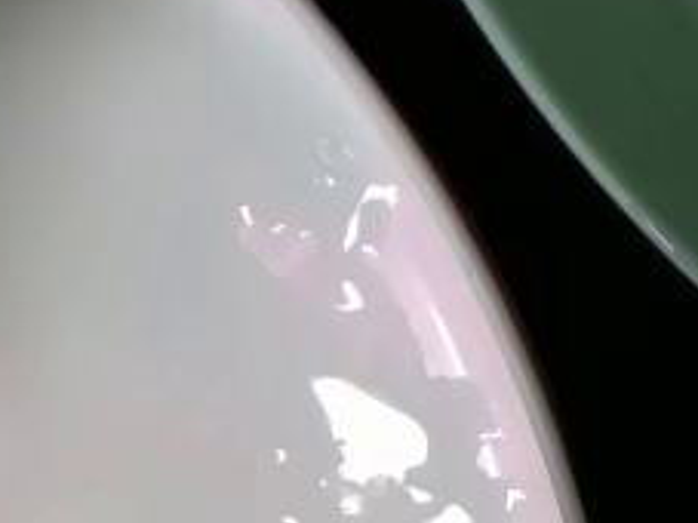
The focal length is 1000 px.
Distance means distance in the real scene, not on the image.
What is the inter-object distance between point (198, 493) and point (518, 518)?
4.2 cm

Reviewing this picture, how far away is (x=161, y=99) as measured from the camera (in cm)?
11.1

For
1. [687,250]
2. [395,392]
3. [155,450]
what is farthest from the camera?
[155,450]

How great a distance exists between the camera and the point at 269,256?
0.349ft

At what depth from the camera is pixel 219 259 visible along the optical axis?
11.1cm

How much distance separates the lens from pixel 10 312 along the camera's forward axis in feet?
0.422

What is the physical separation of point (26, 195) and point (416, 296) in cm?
5.1

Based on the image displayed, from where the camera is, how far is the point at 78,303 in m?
0.123

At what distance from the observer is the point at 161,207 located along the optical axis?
114 millimetres

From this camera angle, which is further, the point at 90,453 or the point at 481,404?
the point at 90,453

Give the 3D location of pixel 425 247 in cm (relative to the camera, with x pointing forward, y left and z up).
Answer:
(9.5, -0.8, 0.1)

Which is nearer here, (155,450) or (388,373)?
(388,373)

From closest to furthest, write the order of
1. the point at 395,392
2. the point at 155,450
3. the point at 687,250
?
the point at 687,250
the point at 395,392
the point at 155,450

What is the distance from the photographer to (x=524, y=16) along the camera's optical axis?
0.079 meters

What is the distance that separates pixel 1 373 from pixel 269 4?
0.060m

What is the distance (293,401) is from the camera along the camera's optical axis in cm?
10.8

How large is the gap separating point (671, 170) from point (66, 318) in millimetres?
76

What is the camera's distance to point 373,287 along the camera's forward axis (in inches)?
3.90

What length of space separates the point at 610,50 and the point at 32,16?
0.221ft

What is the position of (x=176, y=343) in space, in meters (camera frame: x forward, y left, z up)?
(0.117, 0.018, -0.009)

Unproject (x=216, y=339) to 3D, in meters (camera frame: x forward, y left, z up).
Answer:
(0.113, 0.013, -0.009)

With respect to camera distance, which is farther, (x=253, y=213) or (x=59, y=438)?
(x=59, y=438)
